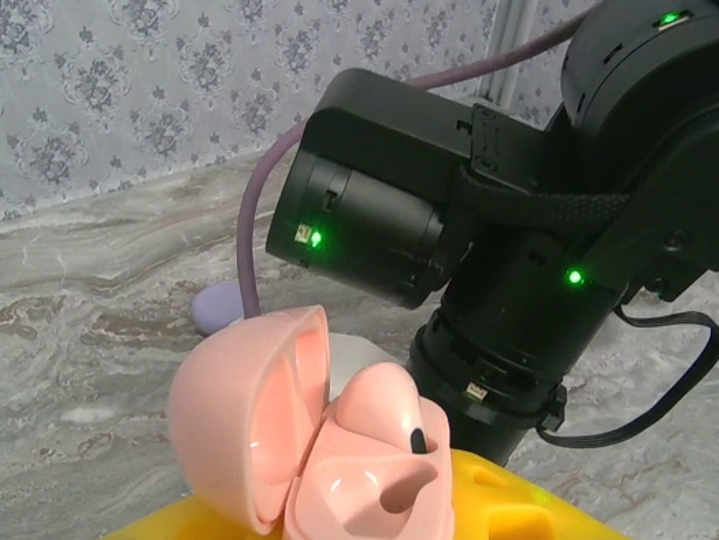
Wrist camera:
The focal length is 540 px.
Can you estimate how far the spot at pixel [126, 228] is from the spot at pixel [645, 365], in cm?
~47.4 centimetres

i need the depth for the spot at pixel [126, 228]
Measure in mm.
509 millimetres or so.

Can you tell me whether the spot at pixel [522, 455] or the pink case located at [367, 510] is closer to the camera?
That's the pink case located at [367, 510].

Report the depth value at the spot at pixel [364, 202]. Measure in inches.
Depth: 6.9 inches.

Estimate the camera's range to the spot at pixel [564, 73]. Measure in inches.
Approximately 6.8 inches.

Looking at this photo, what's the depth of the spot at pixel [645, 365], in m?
Around 0.433 metres.

